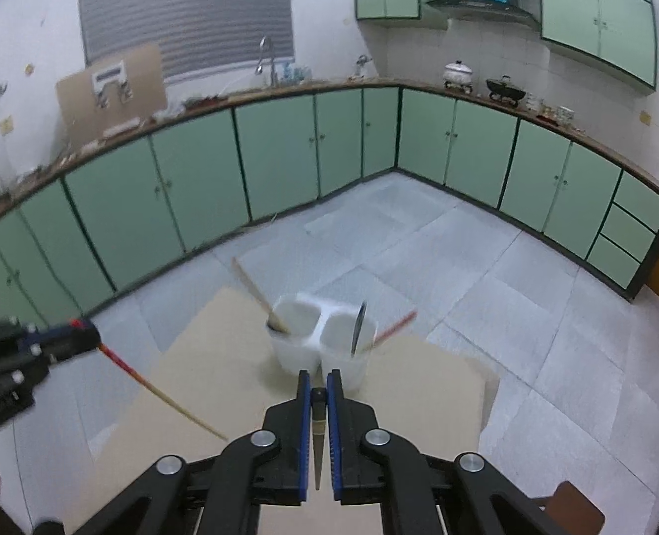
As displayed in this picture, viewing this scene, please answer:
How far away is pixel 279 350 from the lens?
429 millimetres

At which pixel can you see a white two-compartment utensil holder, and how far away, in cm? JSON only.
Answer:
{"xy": [323, 342], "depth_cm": 40.1}

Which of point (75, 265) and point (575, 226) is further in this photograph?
point (575, 226)

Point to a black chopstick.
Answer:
[318, 449]

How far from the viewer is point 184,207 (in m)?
1.405

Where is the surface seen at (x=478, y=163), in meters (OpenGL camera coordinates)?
(1.032, 0.746, -1.865)

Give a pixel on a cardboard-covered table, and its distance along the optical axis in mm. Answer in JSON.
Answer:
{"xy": [229, 374], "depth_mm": 484}

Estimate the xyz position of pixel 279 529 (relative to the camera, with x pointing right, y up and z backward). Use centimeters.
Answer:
(-6.3, -34.4, -28.9)

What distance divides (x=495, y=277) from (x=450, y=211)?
68.2 cm

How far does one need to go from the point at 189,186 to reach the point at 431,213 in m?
1.467

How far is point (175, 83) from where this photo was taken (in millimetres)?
1450

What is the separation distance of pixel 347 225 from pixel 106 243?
1.323 m

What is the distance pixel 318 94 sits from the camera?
158.3 cm

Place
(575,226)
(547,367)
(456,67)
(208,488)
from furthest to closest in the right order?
(456,67) → (575,226) → (547,367) → (208,488)

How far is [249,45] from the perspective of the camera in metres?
1.614

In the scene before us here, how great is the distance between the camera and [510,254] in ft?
5.257

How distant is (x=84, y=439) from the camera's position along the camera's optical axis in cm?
75.0

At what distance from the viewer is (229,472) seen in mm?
57

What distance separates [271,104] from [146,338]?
1.311 m

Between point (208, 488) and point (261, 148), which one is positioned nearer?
point (208, 488)
